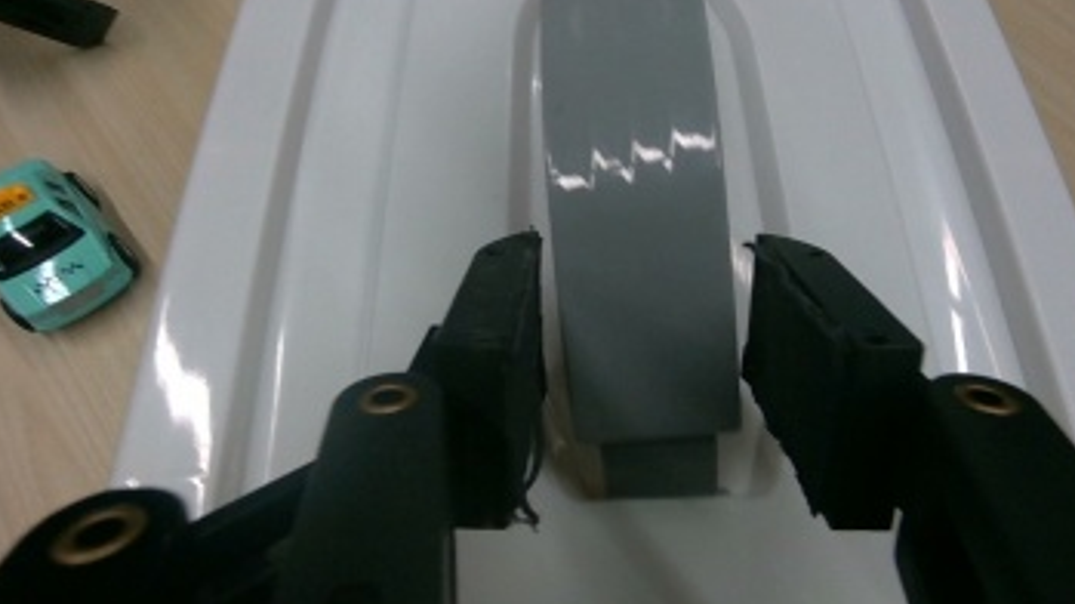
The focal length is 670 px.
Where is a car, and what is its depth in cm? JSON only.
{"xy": [60, 266], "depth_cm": 22.7}
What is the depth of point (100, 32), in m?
0.292
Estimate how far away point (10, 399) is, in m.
0.231
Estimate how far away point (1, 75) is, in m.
0.290
